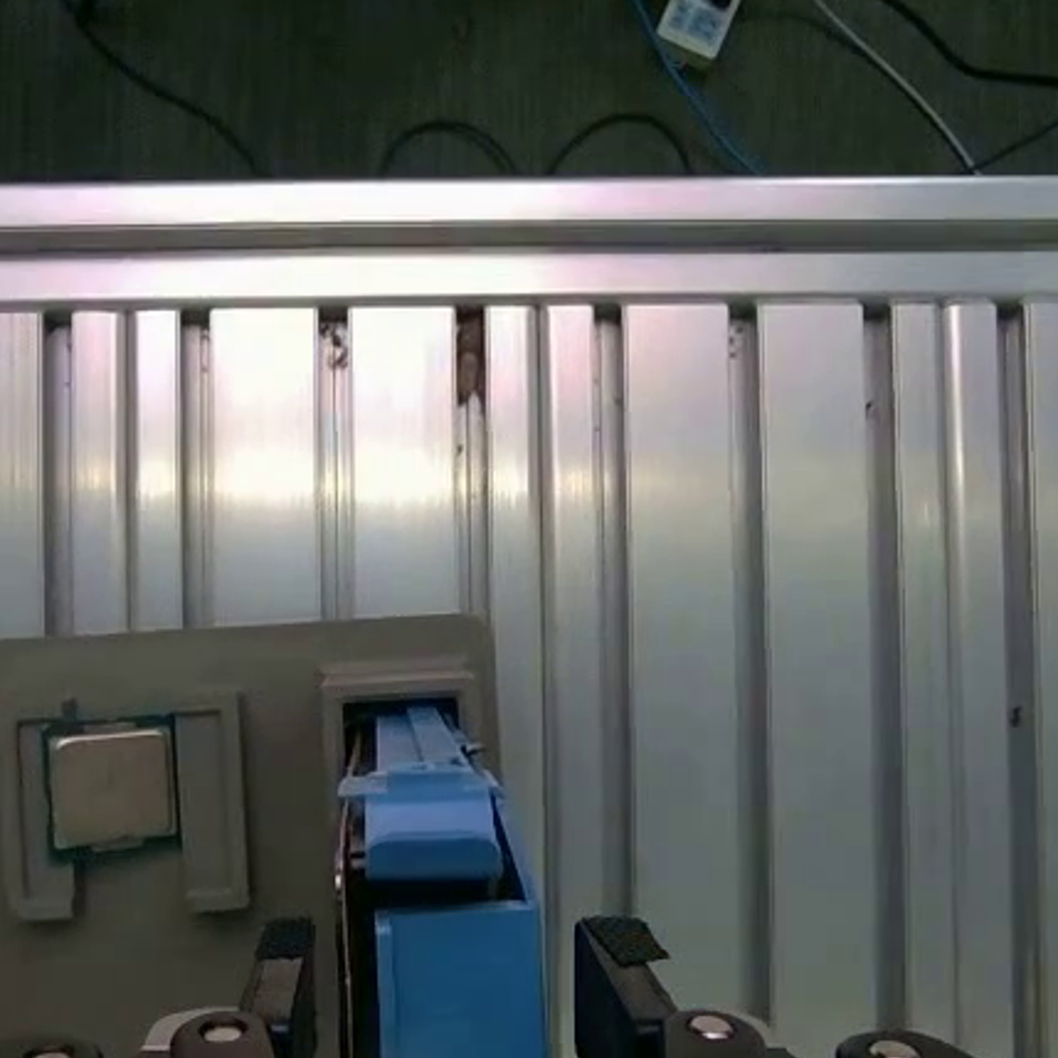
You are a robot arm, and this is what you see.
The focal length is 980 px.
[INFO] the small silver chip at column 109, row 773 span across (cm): 3
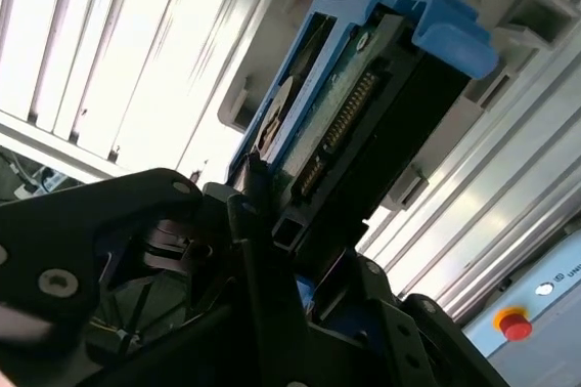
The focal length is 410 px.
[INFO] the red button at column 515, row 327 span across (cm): 3
